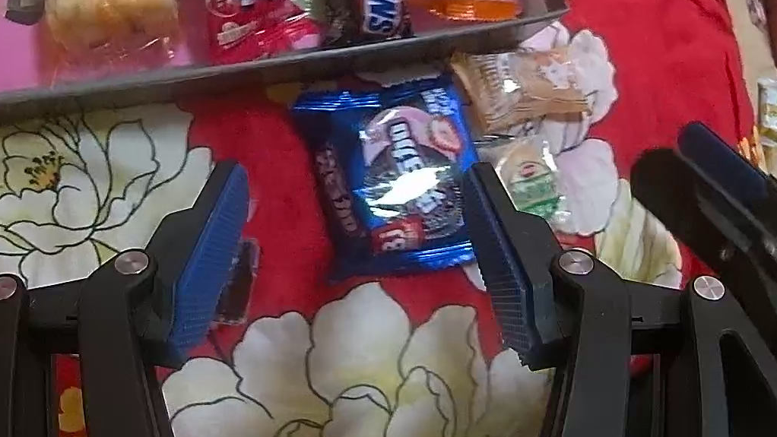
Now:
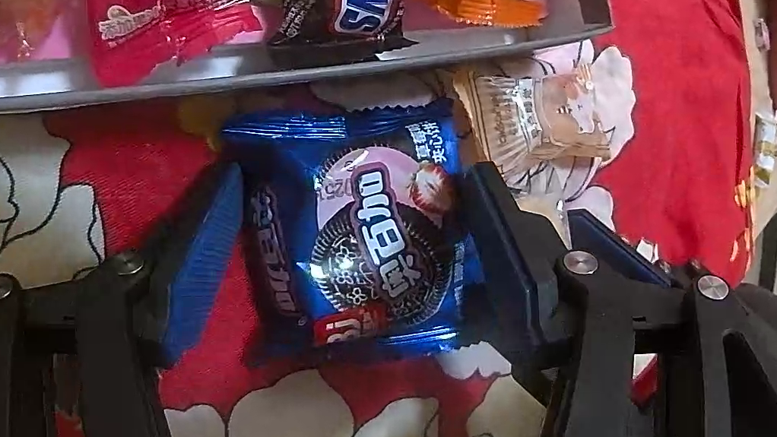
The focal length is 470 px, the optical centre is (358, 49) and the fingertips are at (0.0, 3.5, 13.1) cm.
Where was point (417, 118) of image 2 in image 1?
[428, 86]
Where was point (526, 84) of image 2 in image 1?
[503, 56]
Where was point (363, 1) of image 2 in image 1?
[380, 10]
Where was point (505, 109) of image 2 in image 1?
[490, 75]
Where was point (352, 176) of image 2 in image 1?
[385, 127]
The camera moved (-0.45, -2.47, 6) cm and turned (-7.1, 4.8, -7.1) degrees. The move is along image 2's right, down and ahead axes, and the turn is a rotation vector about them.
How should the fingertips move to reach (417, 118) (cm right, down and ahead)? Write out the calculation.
Same point in image 1: (428, 86)
Lens distortion: small
With the camera's turn undone = (428, 86) rotated by (7.1, -4.8, 7.1) degrees = (387, 34)
Disparity in y = 34 - 118 = -84 px
Pixels from centre = 34 - 49 = -15 px
Depth = (focal length * move down - pixels from centre * move ahead) / disparity = (470 * (-2.47) - (-15) * 6) / (-84) = (-1160.9 - (-90)) / (-84) = -1070.9 / (-84) = 12.7 cm
Right of the camera = (x - centre x) * depth / focal length = (417 - 358) * 12.7 / 470 = 1.6 cm
Down from the camera = (y - centre y) * depth / focal length = (118 - 49) * 12.7 / 470 = 1.9 cm
Offset = (right, down, depth) - fingertips = (1.6, 1.9, 12.7) - (0.0, 3.5, 13.1) = (1.6, -1.6, -0.4) cm
Between the fingers? maybe
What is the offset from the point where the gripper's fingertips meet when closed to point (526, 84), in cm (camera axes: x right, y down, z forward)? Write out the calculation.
Same point in image 1: (503, 56)
Lens distortion: small
With the camera's turn undone = (503, 56) rotated by (7.1, -4.8, 7.1) degrees = (463, 13)
Disparity in y = 13 - 84 = -71 px
Pixels from centre = 13 - 49 = -36 px
Depth = (focal length * move down - pixels from centre * move ahead) / disparity = (470 * (-2.47) - (-36) * 6) / (-71) = (-1160.9 - (-216)) / (-71) = -944.9 / (-71) = 13.3 cm
Right of the camera ~ 5.0 cm
Down from the camera ~ 1.0 cm
Offset = (right, down, depth) - fingertips = (5.0, 1.0, 13.3) - (0.0, 3.5, 13.1) = (5.0, -2.5, 0.2) cm
Between the fingers? no
